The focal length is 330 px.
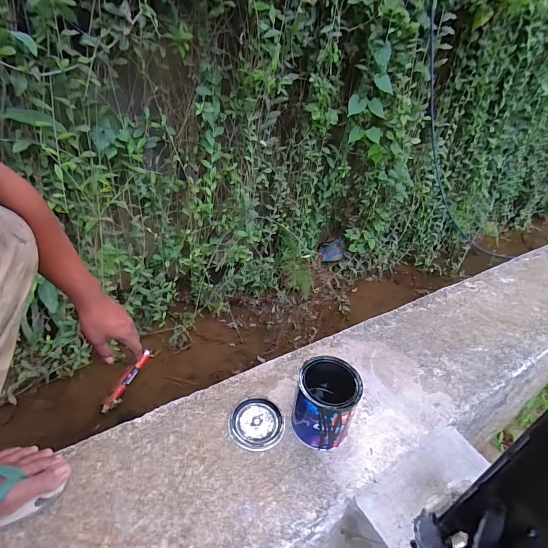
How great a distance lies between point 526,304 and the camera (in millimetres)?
1038

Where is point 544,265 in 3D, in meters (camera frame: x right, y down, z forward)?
(1.025, -0.033, 1.249)

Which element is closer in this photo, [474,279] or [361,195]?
[474,279]

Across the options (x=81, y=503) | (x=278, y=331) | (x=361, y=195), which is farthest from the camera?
(x=361, y=195)

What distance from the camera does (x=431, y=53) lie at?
1608 millimetres

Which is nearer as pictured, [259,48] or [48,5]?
[48,5]

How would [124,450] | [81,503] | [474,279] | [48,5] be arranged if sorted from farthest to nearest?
[474,279]
[48,5]
[124,450]
[81,503]

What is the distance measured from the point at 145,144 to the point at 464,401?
1.23 m

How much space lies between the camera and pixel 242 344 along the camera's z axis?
1.70 meters

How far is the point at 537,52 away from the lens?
2.07 m

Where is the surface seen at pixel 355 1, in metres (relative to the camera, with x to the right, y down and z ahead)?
(0.341, -1.144, 1.382)

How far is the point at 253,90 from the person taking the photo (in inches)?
48.81

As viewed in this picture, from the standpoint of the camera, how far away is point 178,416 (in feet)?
2.00

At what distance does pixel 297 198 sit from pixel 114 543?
5.155ft

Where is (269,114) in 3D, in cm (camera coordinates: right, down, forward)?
(-1.9, -66.4, 137.0)

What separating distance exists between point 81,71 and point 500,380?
1.33 m

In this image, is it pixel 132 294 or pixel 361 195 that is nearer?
pixel 132 294

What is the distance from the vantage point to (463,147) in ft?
7.31

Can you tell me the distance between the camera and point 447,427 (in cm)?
64.9

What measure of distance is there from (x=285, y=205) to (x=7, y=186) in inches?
56.42

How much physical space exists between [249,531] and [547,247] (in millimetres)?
1600

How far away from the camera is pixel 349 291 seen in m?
2.15

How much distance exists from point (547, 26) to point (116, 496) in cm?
302.0
